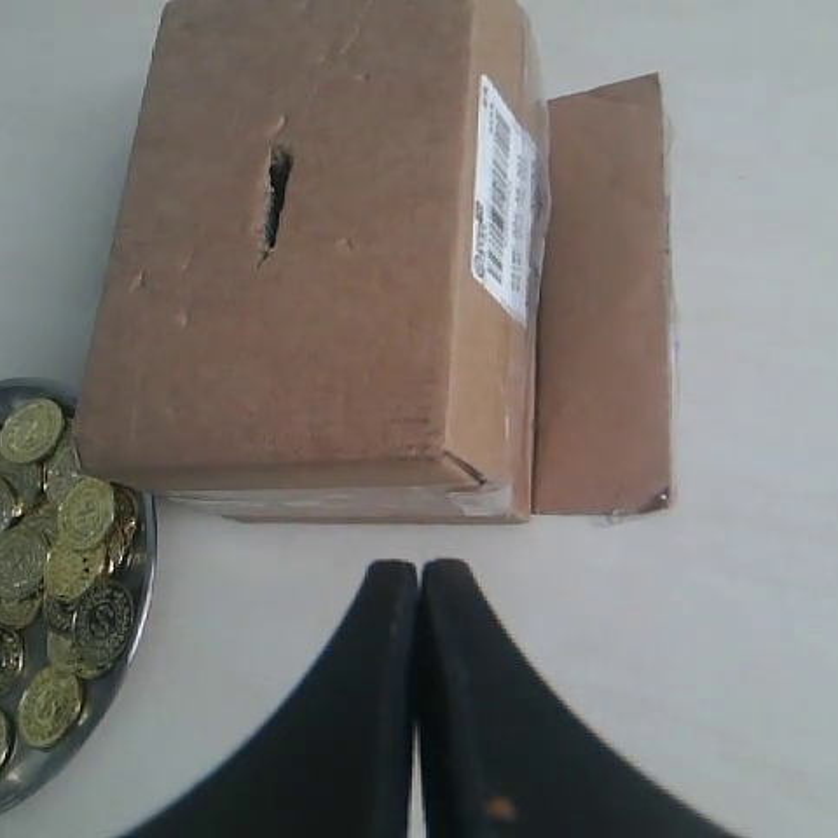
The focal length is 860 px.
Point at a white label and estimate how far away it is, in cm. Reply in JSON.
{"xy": [500, 219], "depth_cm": 28.8}
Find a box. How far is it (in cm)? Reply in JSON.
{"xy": [318, 315], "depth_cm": 26.7}
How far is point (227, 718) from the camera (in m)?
0.34
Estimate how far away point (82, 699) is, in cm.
36.5
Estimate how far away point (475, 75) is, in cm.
28.2
